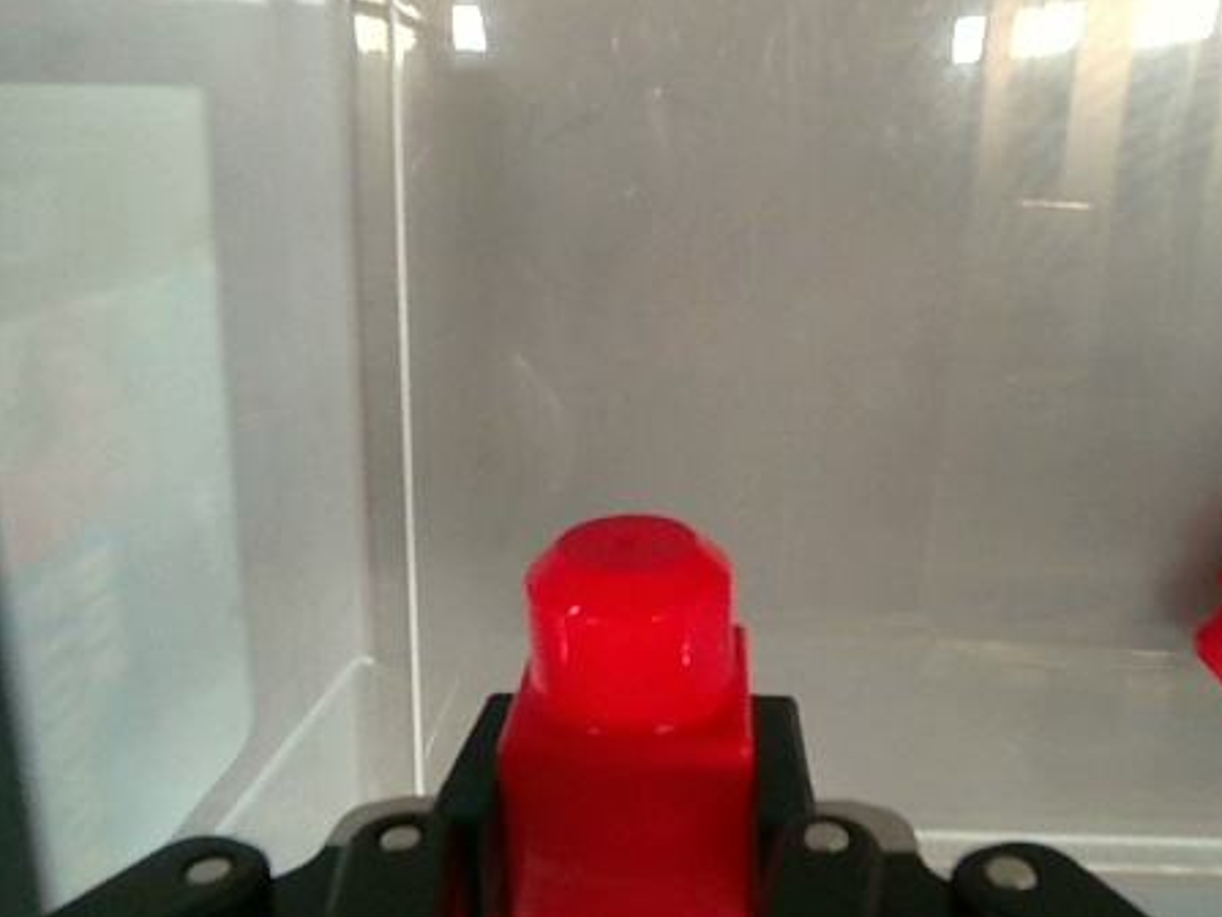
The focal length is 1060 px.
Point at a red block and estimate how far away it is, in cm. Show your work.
Position in the image: (626, 757)
Edge pixels: (500, 753), (751, 753)
Size in pixels = 751 - 500 = 251 px
Actual size: about 3.1 cm
Depth = focal length * actual size / size in pixels = 1060 * 3.1 / 251 = 13.1 cm
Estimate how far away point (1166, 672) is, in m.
0.327
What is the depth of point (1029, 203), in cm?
28.4
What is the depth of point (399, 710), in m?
0.329
